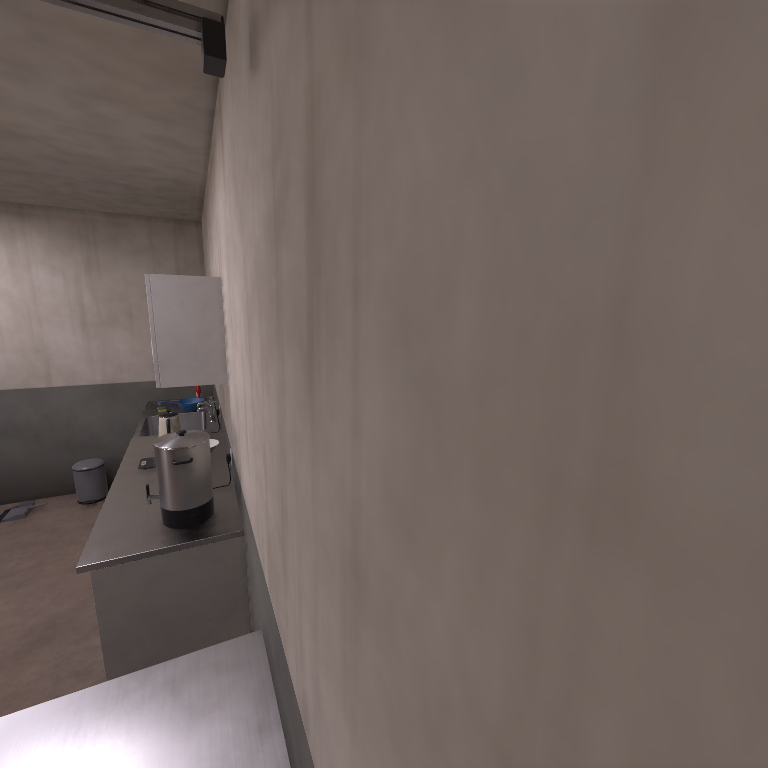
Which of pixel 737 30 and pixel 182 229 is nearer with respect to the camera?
pixel 737 30

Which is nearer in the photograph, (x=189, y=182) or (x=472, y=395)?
(x=472, y=395)

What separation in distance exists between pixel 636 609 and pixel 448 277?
0.599 feet

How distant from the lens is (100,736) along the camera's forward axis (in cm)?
101.6

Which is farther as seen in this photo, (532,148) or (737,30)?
(532,148)

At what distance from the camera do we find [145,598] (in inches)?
63.85

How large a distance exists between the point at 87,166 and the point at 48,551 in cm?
280.7

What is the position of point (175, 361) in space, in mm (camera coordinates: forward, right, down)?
(1918, -1045, -113)

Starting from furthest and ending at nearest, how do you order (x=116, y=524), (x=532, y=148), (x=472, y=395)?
(x=116, y=524) → (x=472, y=395) → (x=532, y=148)

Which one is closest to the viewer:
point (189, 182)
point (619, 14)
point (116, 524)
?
point (619, 14)

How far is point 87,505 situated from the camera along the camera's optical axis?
3626 mm

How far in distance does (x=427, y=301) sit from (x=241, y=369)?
1241 millimetres

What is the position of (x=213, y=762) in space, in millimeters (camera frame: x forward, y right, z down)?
(964, -430, 953)

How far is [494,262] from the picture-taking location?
0.646ft

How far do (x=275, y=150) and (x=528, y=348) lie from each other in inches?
24.89

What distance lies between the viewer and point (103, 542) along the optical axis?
1641mm

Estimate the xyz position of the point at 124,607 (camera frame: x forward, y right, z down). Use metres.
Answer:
(1.592, -1.079, 0.930)

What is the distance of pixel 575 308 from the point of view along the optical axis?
0.516 feet

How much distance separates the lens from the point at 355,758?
47.5cm

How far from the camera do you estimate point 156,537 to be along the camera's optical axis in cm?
168.3

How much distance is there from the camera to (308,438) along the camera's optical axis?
57.1cm

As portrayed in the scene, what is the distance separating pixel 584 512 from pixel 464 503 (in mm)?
85

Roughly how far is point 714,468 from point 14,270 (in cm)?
471.3
